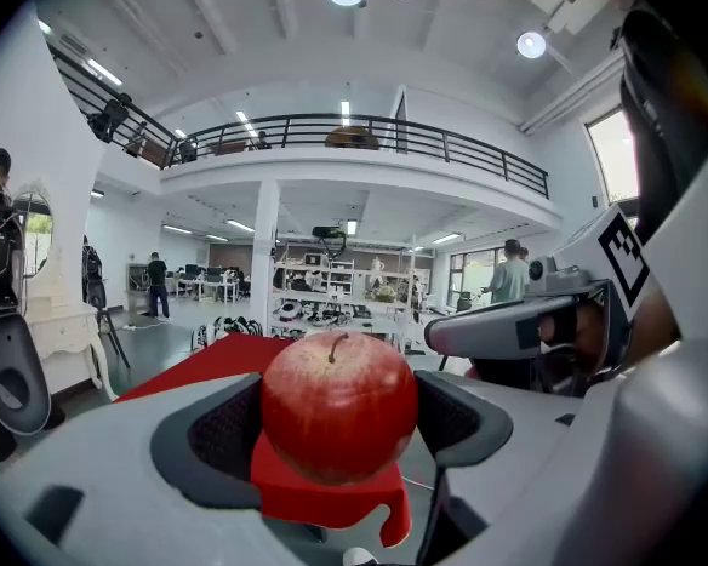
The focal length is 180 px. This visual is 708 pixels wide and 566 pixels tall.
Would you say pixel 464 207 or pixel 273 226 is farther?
pixel 464 207

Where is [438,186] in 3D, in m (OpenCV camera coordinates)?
(1.234, -1.402, 2.374)

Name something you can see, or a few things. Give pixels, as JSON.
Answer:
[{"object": "apple", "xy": [338, 405]}]

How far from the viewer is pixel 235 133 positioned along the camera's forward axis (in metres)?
2.415

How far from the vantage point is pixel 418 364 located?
7.973ft

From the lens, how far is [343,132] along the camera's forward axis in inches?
96.90

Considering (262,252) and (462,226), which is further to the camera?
(462,226)

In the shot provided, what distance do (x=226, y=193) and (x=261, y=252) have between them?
1772mm

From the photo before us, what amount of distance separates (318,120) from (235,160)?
187.8cm

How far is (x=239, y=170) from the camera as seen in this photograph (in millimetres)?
2214

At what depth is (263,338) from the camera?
2.779 ft

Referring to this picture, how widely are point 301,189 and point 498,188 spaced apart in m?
3.417

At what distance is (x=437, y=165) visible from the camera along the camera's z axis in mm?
2280

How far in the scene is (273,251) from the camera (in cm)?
237.8

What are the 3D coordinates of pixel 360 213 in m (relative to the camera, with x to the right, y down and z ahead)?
(0.176, -1.708, 4.360)

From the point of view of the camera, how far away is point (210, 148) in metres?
2.410

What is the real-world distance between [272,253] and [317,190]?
161.9cm

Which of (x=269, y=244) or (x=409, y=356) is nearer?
(x=269, y=244)
